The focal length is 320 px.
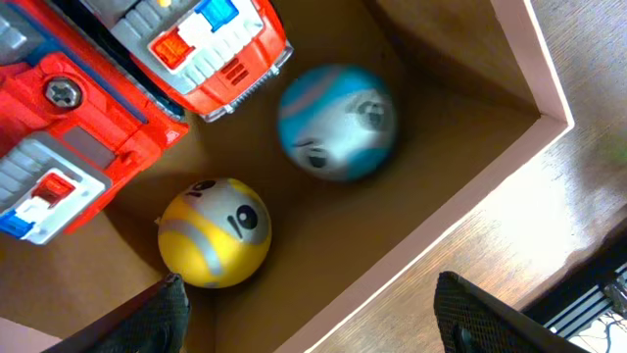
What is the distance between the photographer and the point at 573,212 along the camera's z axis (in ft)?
0.95

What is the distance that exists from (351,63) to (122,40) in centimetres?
12.1

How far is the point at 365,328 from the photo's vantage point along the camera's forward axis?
28.5 centimetres

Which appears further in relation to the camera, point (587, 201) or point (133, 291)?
point (587, 201)

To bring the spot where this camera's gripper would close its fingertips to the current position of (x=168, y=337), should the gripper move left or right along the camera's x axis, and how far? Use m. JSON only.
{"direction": "left", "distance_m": 0.038}

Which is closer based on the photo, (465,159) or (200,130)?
(465,159)

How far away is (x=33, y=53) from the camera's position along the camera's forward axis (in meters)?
0.11

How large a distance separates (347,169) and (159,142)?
0.09 m

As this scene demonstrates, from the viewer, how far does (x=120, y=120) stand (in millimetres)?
120

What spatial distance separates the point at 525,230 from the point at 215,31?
0.30m

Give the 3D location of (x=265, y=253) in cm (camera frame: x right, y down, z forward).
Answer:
(-2.7, 4.3, 17.9)

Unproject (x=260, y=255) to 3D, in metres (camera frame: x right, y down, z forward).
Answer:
(-0.029, 0.042, 0.173)

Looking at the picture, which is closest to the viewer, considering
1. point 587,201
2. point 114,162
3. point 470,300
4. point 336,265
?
point 470,300

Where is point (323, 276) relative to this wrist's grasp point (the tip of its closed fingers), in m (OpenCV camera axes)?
(0.005, 0.009, 0.044)

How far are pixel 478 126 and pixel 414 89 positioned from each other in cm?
6.6

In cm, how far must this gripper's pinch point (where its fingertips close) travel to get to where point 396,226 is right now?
5.1

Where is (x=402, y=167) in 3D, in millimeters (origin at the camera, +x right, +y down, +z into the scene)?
(43, -5, 157)

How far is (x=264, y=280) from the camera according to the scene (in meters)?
0.17

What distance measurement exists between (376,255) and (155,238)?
0.449ft

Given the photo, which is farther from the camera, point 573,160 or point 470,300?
point 573,160

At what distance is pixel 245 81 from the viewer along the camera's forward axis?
13.3cm

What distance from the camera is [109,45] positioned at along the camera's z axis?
133 millimetres

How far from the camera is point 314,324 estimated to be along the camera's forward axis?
12.4cm

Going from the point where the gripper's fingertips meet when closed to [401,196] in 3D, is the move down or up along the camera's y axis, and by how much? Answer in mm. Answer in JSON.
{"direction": "up", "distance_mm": 25}

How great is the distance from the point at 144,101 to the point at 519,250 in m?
0.32

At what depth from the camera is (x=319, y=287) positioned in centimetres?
13.6

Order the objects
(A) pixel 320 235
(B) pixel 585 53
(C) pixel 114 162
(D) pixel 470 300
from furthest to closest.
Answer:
1. (B) pixel 585 53
2. (A) pixel 320 235
3. (C) pixel 114 162
4. (D) pixel 470 300
